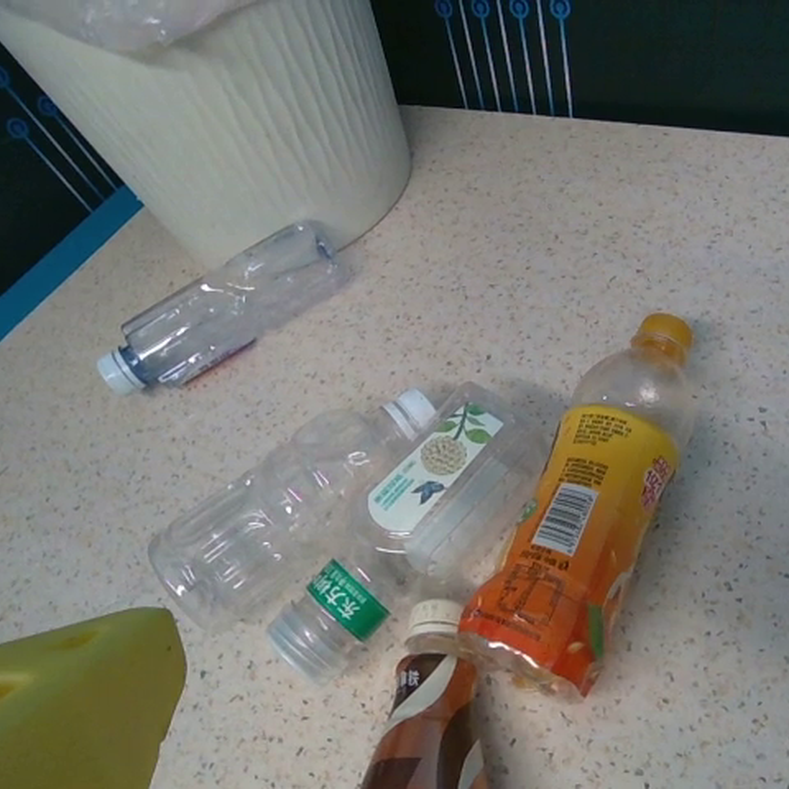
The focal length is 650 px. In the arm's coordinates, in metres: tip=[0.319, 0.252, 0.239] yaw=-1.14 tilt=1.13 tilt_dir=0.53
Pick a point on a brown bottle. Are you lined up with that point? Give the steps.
Brown bottle: pixel (429, 724)
Where the gripper would land if it went straight down: below the image
Error right in the image ≈ -0.065 m
Error up in the image ≈ 0.028 m
Image right, in the arm's axes = (cos(yaw), sin(yaw)) = (cos(-1.14), sin(-1.14)) = (0.418, -0.909)
Image up, in the arm's axes = (-sin(yaw), cos(yaw)) = (0.909, 0.418)
Move = error right × image right + error up × image up = -0.065 × (0.418, -0.909) + 0.028 × (0.909, 0.418) = (-0.002, 0.071) m
Target = tip + move = (0.319, 0.252) + (-0.002, 0.071) = (0.317, 0.323) m
Length of the move = √((-0.002)² + 0.071²) = 0.071 m
Lined up (within 0.02 m)? 0.071 ≥ 0.02, so no
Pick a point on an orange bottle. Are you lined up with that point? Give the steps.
Orange bottle: pixel (594, 518)
Where the gripper would land if it went straight down: below the image
Error right in the image ≈ 0.011 m
Error up in the image ≈ 0.102 m
Image right, in the arm's axes = (cos(yaw), sin(yaw)) = (cos(-1.14), sin(-1.14)) = (0.418, -0.909)
Image up, in the arm's axes = (-sin(yaw), cos(yaw)) = (0.909, 0.418)
Move = error right × image right + error up × image up = 0.011 × (0.418, -0.909) + 0.102 × (0.909, 0.418) = (0.097, 0.033) m
Target = tip + move = (0.319, 0.252) + (0.097, 0.033) = (0.416, 0.285) m
Length of the move = √(0.097² + 0.033²) = 0.102 m
Lined up (within 0.02 m)? 0.102 ≥ 0.02, so no
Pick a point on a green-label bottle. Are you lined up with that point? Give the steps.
Green-label bottle: pixel (347, 599)
Where the gripper would land if it went straight down: below the image
Error right in the image ≈ -0.107 m
Error up in the image ≈ 0.081 m
Image right, in the arm's axes = (cos(yaw), sin(yaw)) = (cos(-1.14), sin(-1.14)) = (0.418, -0.909)
Image up, in the arm's axes = (-sin(yaw), cos(yaw)) = (0.909, 0.418)
Move = error right × image right + error up × image up = -0.107 × (0.418, -0.909) + 0.081 × (0.909, 0.418) = (0.029, 0.131) m
Target = tip + move = (0.319, 0.252) + (0.029, 0.131) = (0.348, 0.383) m
Length of the move = √(0.029² + 0.131²) = 0.134 m
Lined up (within 0.02 m)? 0.134 ≥ 0.02, so no
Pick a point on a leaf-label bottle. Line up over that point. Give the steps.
Leaf-label bottle: pixel (446, 477)
Where the gripper would land if it went straight down: below the image
Error right in the image ≈ -0.057 m
Error up in the image ≈ 0.132 m
Image right, in the arm's axes = (cos(yaw), sin(yaw)) = (cos(-1.14), sin(-1.14)) = (0.418, -0.909)
Image up, in the arm's axes = (-sin(yaw), cos(yaw)) = (0.909, 0.418)
Move = error right × image right + error up × image up = -0.057 × (0.418, -0.909) + 0.132 × (0.909, 0.418) = (0.096, 0.107) m
Target = tip + move = (0.319, 0.252) + (0.096, 0.107) = (0.415, 0.359) m
Length of the move = √(0.096² + 0.107²) = 0.144 m
Lined up already (within 0.02 m)? 0.144 ≥ 0.02, so no
